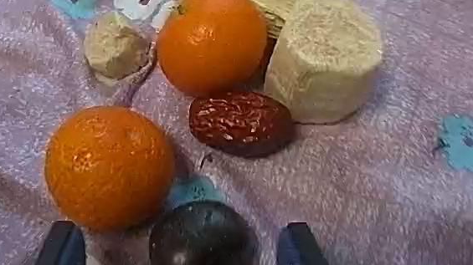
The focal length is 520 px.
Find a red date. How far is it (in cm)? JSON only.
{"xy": [239, 123], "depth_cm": 14.7}
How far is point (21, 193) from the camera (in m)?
0.16
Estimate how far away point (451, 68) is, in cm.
16.3
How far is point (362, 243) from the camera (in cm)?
13.3
